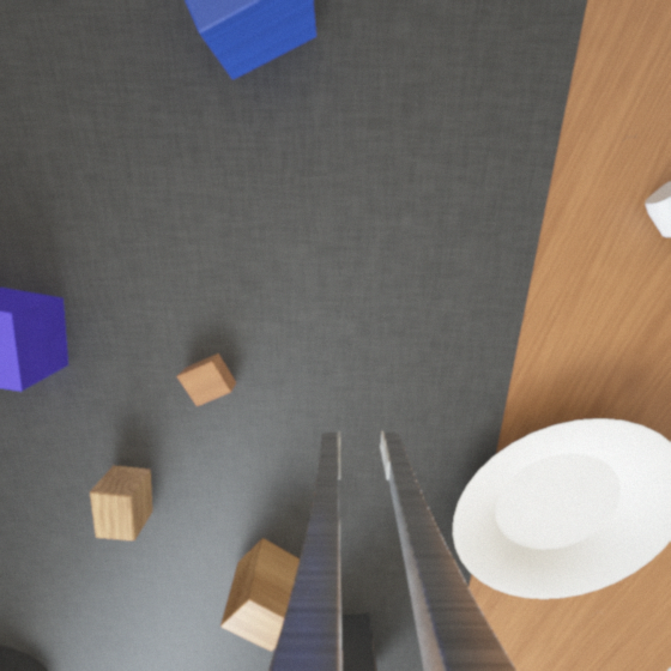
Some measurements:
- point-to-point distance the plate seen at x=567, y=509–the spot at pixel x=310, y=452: 18.0 cm
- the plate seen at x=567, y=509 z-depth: 22.8 cm
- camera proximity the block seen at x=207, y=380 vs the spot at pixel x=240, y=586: The block seen at x=207, y=380
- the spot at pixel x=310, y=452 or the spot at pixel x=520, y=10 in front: The spot at pixel x=520, y=10
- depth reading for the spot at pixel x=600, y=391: 20.5 cm
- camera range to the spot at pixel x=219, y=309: 18.4 cm
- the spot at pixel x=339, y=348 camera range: 19.2 cm
